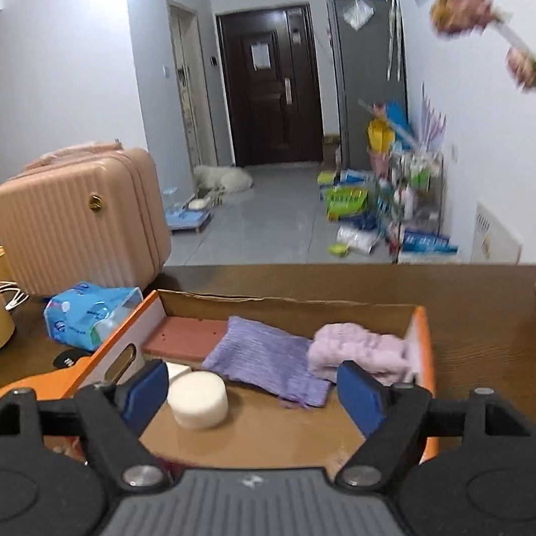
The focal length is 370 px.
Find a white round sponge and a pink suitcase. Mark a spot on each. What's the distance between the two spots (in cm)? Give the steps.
White round sponge: at (198, 401), depth: about 35.0 cm
Pink suitcase: at (78, 214), depth: about 52.1 cm
Gap across the image: about 30.9 cm
Depth gap = 52.1 - 35.0 = 17.1 cm
Distance = sqrt(gap across the image^2 + depth gap^2) = sqrt(30.9^2 + 17.1^2) = 35.3 cm
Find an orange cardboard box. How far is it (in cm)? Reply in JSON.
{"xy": [423, 344], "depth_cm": 32.9}
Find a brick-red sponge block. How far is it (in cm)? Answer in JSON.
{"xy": [186, 336], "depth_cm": 44.7}
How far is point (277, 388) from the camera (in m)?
0.38
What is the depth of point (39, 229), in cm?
54.6
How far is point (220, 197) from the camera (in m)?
3.69
